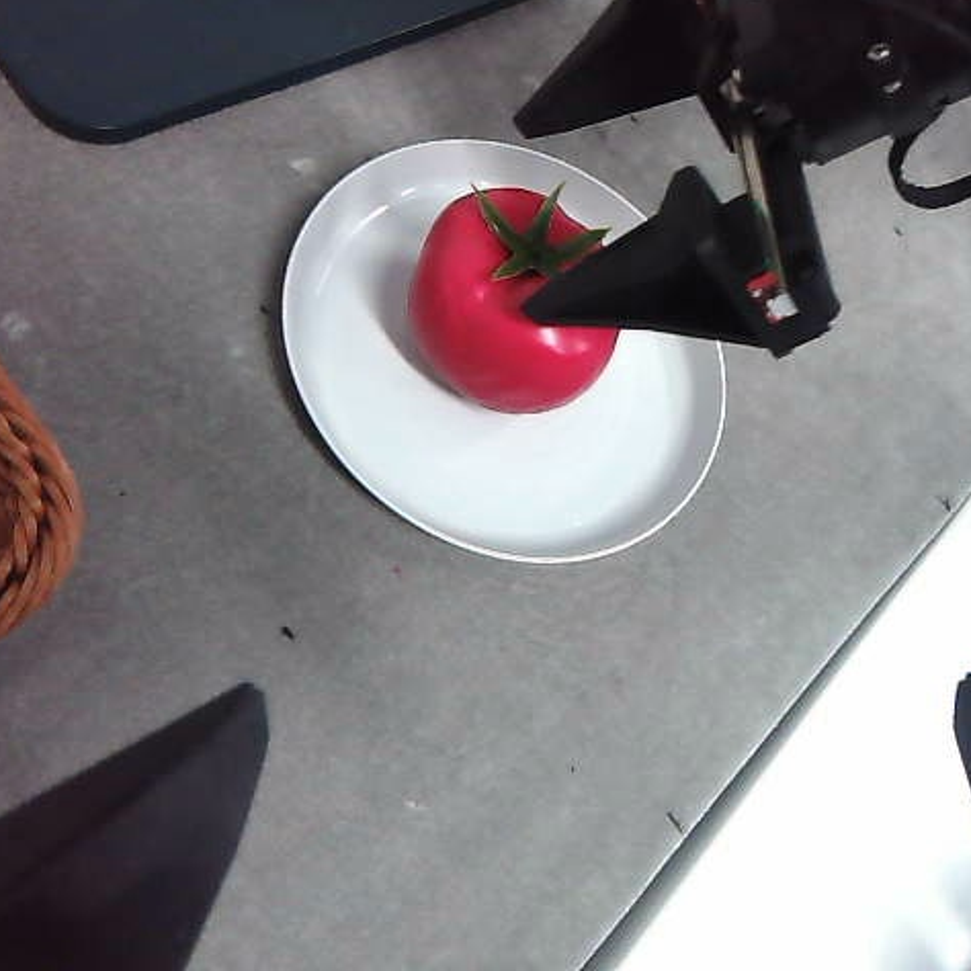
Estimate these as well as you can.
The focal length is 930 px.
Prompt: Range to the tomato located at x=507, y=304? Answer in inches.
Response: 12.9

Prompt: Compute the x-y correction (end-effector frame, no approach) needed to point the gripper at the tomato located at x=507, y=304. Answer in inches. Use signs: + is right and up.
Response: [-1.5, 0.6]

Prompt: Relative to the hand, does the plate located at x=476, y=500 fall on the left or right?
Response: left

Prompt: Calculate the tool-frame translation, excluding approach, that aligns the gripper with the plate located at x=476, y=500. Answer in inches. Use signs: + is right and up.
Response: [-2.1, -2.5]

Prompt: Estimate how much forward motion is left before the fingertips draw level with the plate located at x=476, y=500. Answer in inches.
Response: 9.1

